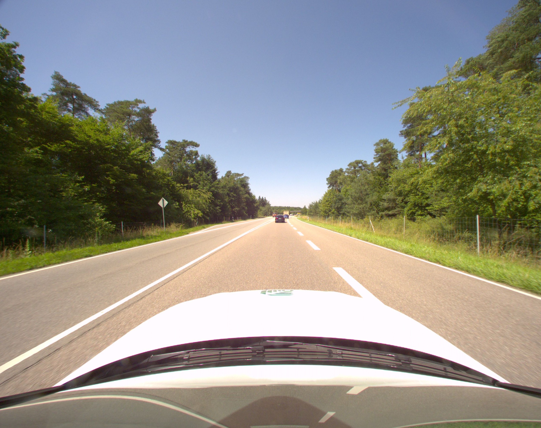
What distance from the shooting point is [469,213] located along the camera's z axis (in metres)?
11.8

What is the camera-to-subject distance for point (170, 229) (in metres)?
18.8

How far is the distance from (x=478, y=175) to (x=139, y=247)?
15378mm

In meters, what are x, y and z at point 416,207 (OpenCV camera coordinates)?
(19.28, -0.73, 27.54)

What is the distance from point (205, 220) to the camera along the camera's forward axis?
128 ft

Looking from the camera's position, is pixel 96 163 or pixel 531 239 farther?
pixel 96 163

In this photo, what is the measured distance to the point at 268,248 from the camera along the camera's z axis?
30.0ft

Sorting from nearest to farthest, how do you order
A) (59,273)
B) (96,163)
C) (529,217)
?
(59,273) → (529,217) → (96,163)

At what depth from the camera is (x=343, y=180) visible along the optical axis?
177 feet

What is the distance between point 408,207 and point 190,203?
108ft

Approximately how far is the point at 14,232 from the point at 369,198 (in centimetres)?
3836

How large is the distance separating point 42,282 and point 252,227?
62.2 feet

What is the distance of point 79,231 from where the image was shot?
1334 cm

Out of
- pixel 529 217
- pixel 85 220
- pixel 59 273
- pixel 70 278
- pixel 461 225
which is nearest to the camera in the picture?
pixel 70 278

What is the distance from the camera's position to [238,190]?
6666 centimetres

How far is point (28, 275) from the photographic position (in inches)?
204

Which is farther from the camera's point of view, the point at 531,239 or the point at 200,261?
the point at 531,239

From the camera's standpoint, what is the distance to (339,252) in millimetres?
7998

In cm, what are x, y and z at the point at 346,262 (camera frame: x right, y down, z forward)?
(226, 154, 635)

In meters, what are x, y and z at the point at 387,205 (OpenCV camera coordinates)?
(18.62, -1.21, 33.15)

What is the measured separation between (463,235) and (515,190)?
255 cm

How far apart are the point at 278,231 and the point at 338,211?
28.8 meters

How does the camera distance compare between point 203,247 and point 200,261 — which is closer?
point 200,261
